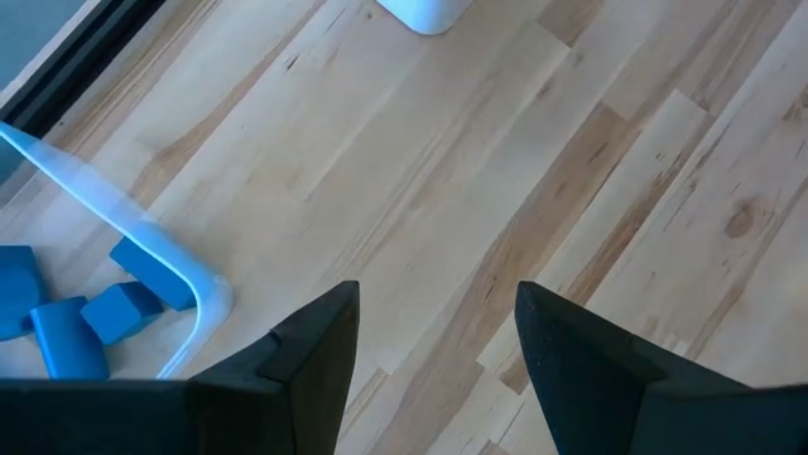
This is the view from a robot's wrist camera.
Assuming the gripper stays put, which way should the blue block near column 71, row 346 be moved to align with it? Answer left or right.
right
Suppose the gripper extends 180 millimetres forward. Do the fingertips end up beyond the point level with the smooth blue cube near column 128, row 307? Yes or no?
yes
In which vertical direction within the image would the gripper move away from the smooth blue cube near column 128, row 307?
up
Are the parallel jaws to the left of the smooth blue cube near column 128, row 307? Yes or no?
no
Which vertical direction in the image leads the gripper away from the blue block near column 71, row 346?
up
